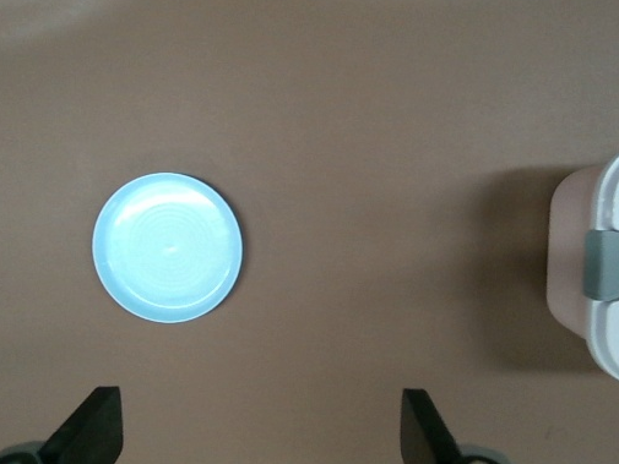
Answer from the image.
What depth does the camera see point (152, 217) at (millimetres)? Approximately 586 millimetres.
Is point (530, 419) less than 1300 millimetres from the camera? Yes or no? Yes.
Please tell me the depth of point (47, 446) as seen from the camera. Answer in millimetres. Approximately 114 millimetres.
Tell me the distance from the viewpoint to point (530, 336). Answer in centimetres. Approximately 60.2 centimetres.
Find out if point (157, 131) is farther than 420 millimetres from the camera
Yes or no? Yes.
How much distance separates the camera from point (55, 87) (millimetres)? Approximately 579 millimetres.
